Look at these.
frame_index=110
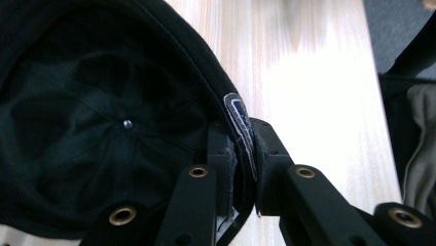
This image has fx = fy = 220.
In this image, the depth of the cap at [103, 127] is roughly 17 centimetres.
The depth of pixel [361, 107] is 18 centimetres.
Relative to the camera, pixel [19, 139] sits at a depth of 17 centimetres.
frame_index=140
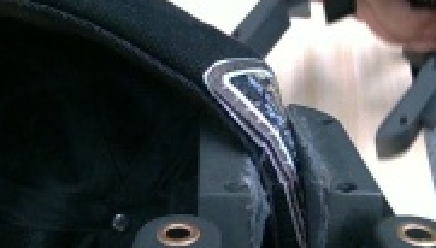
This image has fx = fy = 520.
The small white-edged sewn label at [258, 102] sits 9 centimetres from the camera.
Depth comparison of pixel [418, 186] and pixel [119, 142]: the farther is pixel [418, 186].
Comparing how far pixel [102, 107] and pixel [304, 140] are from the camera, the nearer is pixel [304, 140].
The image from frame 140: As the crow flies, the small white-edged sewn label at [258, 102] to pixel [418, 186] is 26 centimetres.
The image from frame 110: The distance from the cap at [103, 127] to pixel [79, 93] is 3 centimetres.
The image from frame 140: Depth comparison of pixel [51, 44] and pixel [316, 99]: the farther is pixel [316, 99].
